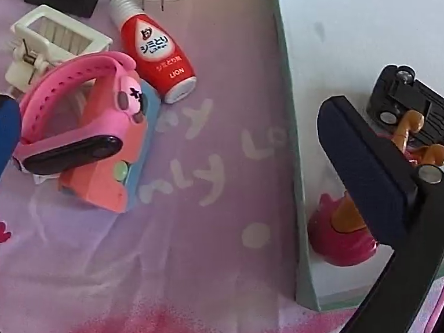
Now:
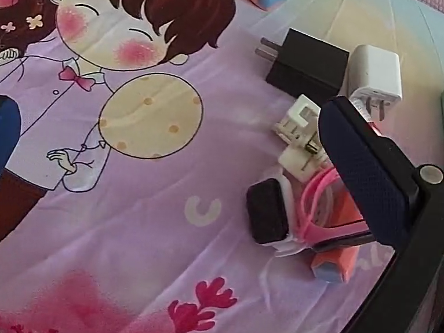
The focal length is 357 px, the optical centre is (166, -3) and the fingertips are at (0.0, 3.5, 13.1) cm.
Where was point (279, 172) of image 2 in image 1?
[11, 90]
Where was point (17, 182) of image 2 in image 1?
out of view
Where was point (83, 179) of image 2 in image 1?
out of view
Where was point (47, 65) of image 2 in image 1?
out of view
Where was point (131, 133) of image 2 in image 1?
out of view
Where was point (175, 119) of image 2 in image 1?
out of view
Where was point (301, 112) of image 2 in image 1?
[30, 24]
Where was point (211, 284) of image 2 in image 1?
out of view
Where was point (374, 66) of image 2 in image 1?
out of view
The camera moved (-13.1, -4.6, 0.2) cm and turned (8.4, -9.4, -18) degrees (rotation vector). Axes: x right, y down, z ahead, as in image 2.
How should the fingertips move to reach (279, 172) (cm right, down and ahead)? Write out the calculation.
Match in image 1: (11, 90)
Lens distortion: too large to triangulate
Depth by eye ≈ 17.1 cm
Right of the camera ≈ 6.1 cm
Down from the camera ≈ 9.5 cm
Offset = (right, down, depth) − fingertips = (6.1, 9.5, 17.1) − (0.0, 3.5, 13.1) = (6.1, 6.0, 4.0) cm
Is that point where the fingertips would close? no
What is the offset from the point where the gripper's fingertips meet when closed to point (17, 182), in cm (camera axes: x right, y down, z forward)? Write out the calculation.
Match in image 1: out of view, so can't triangulate
Depth by eye ≈ 17.3 cm
Right of the camera ≈ -8.6 cm
Down from the camera ≈ 10.7 cm
Offset = (right, down, depth) − fingertips = (-8.6, 10.7, 17.3) − (0.0, 3.5, 13.1) = (-8.6, 7.2, 4.2) cm
Is that point where the fingertips would close? no
